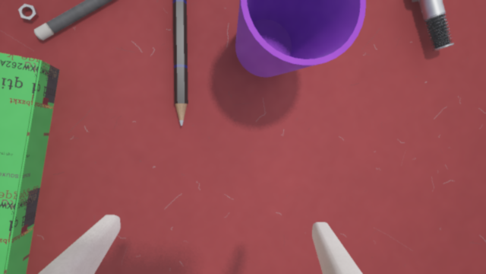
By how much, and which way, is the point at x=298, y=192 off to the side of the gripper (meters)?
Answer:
Something like 0.05 m right.
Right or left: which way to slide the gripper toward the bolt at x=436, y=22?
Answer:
It's right for the bolt at x=436, y=22.
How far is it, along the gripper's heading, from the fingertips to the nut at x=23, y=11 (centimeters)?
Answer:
Something like 12 cm.
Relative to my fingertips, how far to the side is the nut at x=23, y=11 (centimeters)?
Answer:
14 cm left to line up with the nut at x=23, y=11.
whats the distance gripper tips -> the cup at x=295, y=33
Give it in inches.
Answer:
It's 7 in.
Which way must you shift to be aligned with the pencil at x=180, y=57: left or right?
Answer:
The answer is left.
